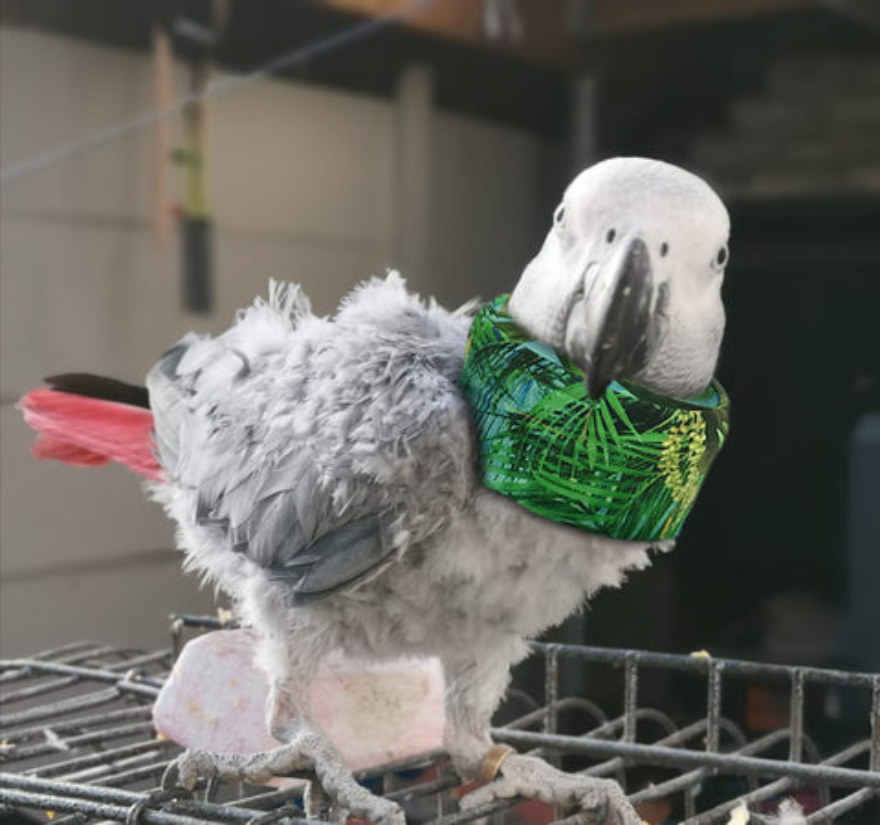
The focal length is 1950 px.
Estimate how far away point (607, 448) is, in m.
0.623
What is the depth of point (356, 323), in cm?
70.5
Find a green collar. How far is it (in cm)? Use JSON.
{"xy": [585, 437], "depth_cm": 62.2}
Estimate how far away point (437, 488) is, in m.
0.657
